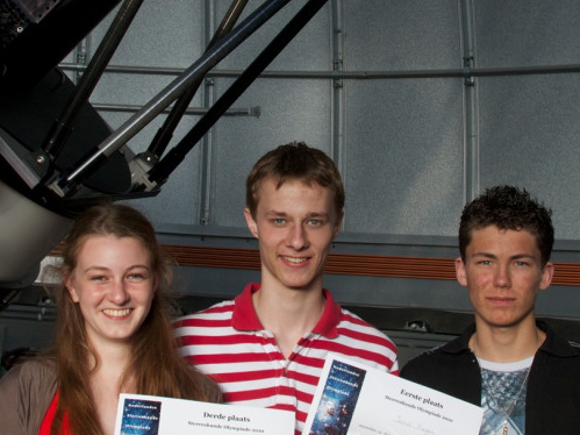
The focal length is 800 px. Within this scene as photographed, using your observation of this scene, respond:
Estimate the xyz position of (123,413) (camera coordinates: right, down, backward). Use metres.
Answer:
(-0.41, 0.49, -1.98)

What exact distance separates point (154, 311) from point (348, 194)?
167 inches

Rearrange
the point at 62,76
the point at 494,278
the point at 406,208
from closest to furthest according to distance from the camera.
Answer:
the point at 494,278
the point at 62,76
the point at 406,208

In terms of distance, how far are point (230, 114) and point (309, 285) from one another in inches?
167

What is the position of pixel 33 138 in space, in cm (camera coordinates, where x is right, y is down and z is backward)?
(-84, -25, -259)

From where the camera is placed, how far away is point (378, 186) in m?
6.51

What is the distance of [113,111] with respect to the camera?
6696 mm

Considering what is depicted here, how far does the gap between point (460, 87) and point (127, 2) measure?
4372mm

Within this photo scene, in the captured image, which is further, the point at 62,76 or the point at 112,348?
the point at 62,76

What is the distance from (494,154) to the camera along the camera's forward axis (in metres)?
6.32

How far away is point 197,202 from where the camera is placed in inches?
264

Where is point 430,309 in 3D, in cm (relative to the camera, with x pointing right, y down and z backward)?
(95, 63, -543)

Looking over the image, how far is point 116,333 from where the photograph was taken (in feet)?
7.47

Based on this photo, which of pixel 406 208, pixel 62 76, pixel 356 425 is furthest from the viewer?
pixel 406 208

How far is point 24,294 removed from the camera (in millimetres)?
5372

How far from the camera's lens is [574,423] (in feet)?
7.49

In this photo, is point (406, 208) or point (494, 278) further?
point (406, 208)

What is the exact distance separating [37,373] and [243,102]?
4610 millimetres

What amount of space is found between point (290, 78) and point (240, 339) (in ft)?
14.6

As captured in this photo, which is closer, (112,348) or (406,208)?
(112,348)

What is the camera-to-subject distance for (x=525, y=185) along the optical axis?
6185 mm

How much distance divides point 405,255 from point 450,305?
0.51 m

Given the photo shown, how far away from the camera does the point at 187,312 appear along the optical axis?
18.0 feet
